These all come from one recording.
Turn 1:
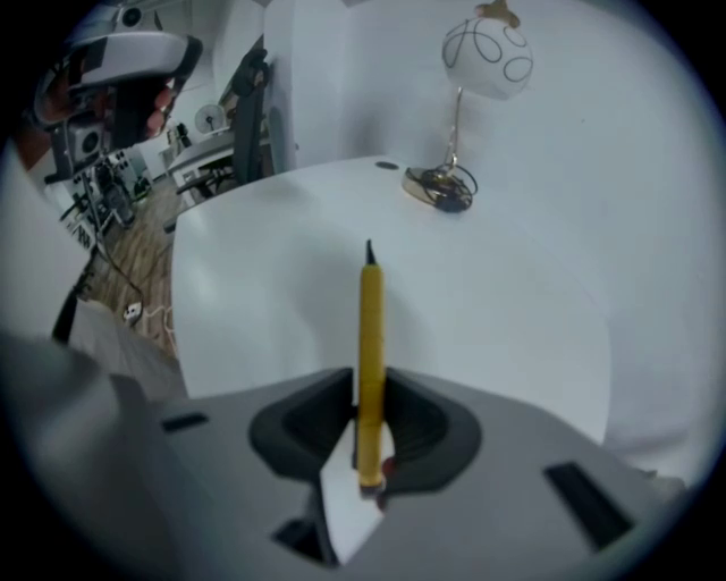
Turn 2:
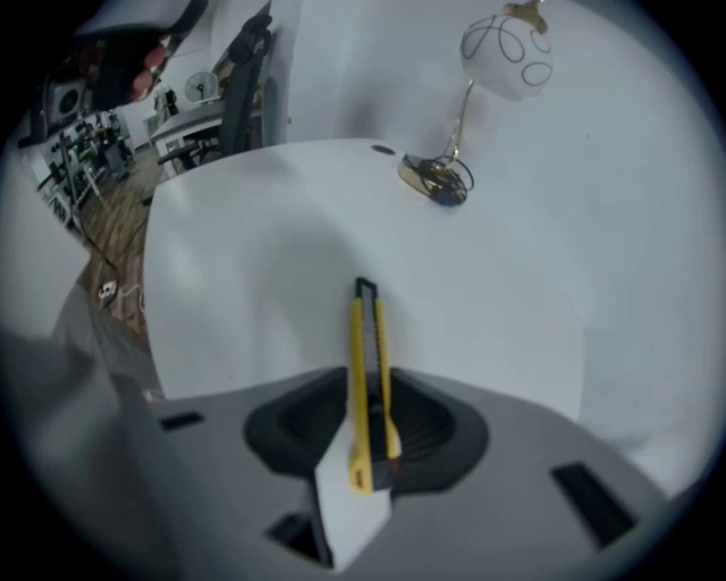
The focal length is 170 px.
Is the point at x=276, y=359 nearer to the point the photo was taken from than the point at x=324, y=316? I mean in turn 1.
yes
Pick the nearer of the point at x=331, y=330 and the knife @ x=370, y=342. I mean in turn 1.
the knife @ x=370, y=342
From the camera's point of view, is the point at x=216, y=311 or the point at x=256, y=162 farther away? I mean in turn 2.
the point at x=256, y=162
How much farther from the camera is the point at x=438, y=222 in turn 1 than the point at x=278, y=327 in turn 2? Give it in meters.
0.146m
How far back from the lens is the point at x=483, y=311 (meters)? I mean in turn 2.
roughly 0.185m
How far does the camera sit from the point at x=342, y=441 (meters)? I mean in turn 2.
roughly 0.092m
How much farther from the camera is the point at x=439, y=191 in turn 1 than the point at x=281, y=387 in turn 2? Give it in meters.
0.182m
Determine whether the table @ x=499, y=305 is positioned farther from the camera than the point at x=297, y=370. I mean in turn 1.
yes
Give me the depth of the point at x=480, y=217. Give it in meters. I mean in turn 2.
roughly 0.312m
